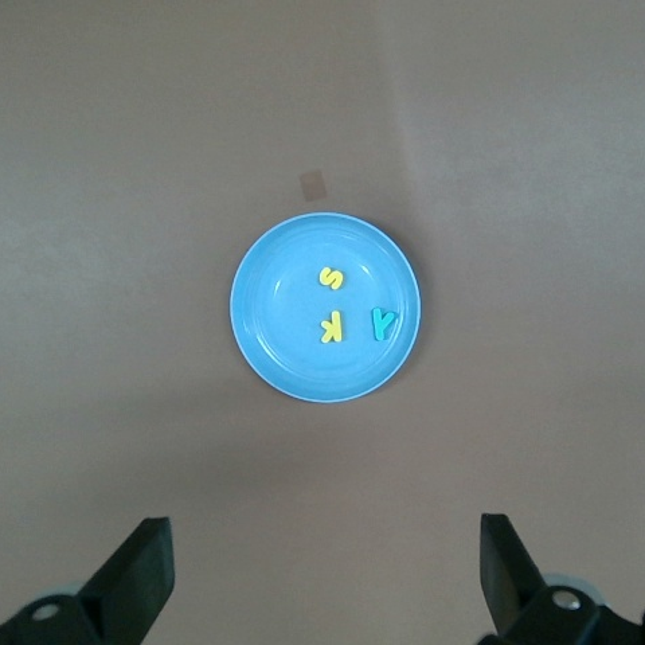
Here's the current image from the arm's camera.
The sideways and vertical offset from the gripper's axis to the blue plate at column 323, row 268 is 3.1 centimetres left and 9.2 centimetres up.
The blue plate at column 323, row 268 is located 41.2 centimetres from the end effector's fingertips.
